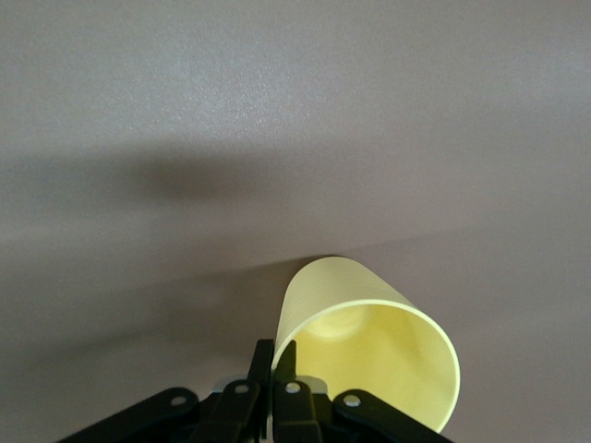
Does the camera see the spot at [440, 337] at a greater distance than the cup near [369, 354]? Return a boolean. false
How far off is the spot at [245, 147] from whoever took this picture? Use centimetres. 19.1
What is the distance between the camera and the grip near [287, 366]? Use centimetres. 13.6
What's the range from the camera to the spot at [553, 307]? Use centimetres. 27.6
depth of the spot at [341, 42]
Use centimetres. 19.0
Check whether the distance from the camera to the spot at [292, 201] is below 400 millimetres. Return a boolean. true
